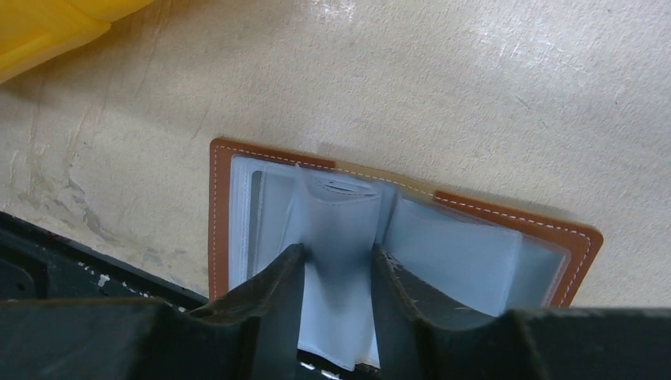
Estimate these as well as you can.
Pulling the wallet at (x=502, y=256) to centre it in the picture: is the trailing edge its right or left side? Right.
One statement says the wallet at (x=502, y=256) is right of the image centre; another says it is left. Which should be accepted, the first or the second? The first.
